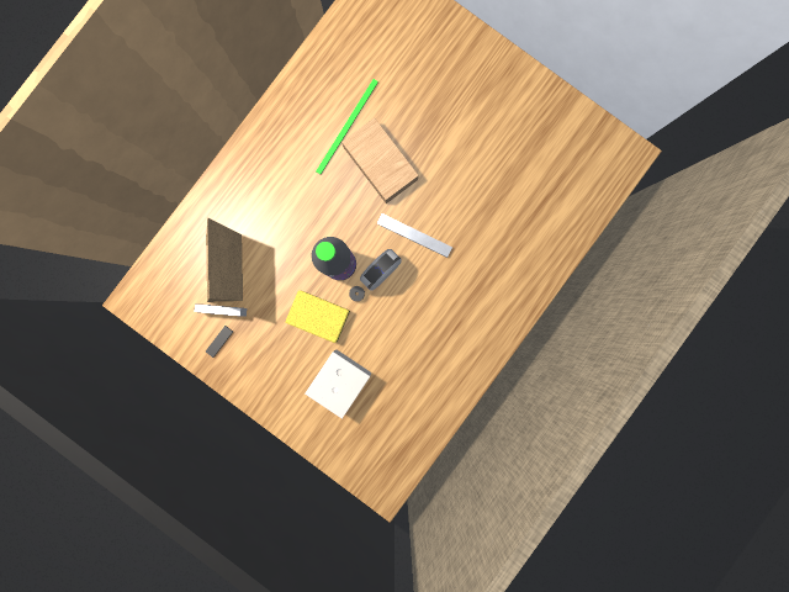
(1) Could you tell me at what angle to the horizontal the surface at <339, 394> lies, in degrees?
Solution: 3
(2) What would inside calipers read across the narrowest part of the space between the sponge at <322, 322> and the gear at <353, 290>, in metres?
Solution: 0.020
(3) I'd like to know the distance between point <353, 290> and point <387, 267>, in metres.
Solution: 0.104
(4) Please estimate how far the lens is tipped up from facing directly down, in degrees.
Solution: 2
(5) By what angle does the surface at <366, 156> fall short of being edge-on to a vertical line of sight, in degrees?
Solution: 90
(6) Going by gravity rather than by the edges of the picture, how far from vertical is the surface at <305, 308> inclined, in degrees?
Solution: 90
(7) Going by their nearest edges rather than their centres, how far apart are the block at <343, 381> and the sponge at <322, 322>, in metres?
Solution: 0.014
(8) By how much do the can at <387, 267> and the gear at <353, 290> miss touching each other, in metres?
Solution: 0.014
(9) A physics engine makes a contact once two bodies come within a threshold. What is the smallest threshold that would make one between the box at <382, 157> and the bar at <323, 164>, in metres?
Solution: 0.010
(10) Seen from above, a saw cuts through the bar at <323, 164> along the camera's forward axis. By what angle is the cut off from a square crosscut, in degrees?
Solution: 59
